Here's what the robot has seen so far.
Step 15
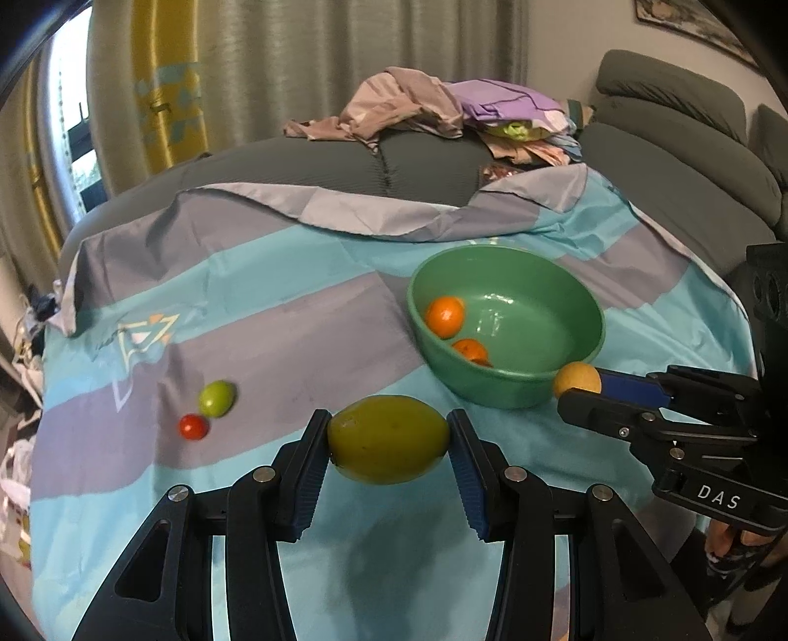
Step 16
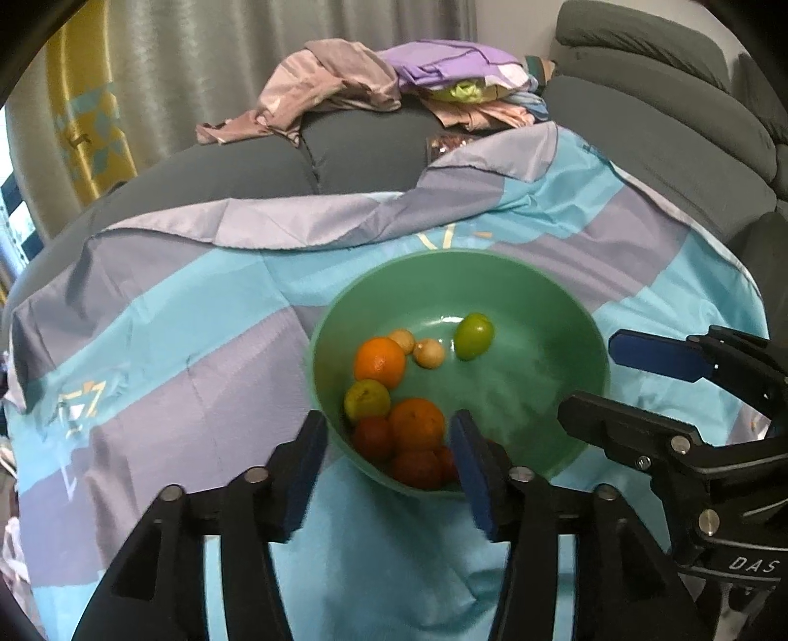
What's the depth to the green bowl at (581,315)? 196mm
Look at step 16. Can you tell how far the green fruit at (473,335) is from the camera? 251mm
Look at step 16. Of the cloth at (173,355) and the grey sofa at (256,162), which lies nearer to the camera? the cloth
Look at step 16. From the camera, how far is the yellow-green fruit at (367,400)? 203mm
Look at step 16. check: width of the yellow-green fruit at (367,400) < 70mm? yes
